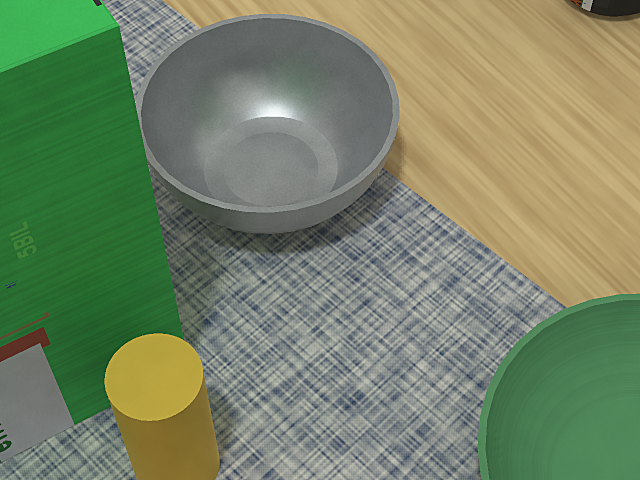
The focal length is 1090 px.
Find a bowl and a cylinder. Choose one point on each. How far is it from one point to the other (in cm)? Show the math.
Bowl: at (267, 121), depth ≈ 54.7 cm
Cylinder: at (163, 409), depth ≈ 37.7 cm
Offset across the image ≈ 12.1 cm
Depth offset = 54.7 - 37.7 = 17.0 cm
Distance = √(offset across the image² + depth offset²) = √(12.1² + 17.0²) = 20.9 cm
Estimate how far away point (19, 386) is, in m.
0.414
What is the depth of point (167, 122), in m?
0.520
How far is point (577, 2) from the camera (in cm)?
59.5
